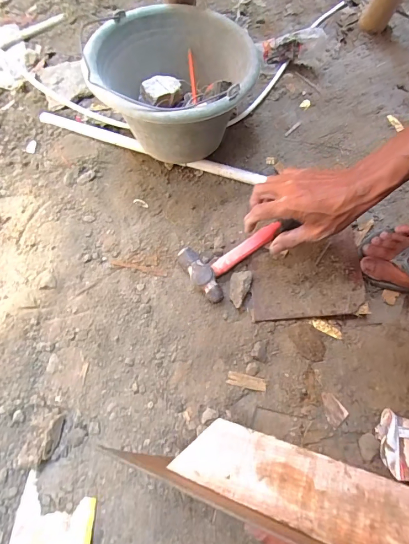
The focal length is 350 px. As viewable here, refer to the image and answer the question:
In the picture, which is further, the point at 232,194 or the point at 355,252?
the point at 232,194

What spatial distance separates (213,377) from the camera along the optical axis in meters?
0.524

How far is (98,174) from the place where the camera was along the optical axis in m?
0.636

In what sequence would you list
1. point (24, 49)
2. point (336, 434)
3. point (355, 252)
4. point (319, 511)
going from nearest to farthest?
point (319, 511), point (336, 434), point (355, 252), point (24, 49)

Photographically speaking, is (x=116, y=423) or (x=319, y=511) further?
(x=116, y=423)

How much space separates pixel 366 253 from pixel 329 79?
1.308 feet

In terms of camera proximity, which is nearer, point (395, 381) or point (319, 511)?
point (319, 511)

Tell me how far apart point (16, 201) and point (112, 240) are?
0.620 feet

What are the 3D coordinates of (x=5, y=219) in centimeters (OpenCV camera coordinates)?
(-33.7, -9.4, 62.7)

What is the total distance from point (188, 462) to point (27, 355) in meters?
0.318

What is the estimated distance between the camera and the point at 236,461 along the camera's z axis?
1.096 ft

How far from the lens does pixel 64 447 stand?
1.645 ft

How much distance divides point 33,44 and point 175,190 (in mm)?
466

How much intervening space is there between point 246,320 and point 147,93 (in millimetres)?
416

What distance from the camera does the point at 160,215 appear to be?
61.5cm

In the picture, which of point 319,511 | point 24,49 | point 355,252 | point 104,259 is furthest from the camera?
point 24,49

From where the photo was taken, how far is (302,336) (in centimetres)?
52.8

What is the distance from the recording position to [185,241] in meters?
0.597

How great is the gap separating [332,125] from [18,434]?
0.705 m

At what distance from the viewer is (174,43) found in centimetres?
58.0

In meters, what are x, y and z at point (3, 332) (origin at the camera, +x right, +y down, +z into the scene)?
(-0.292, 0.084, 0.560)

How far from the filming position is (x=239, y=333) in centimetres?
54.3

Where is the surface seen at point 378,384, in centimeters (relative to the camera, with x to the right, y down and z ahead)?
(24.8, 15.7, 50.6)
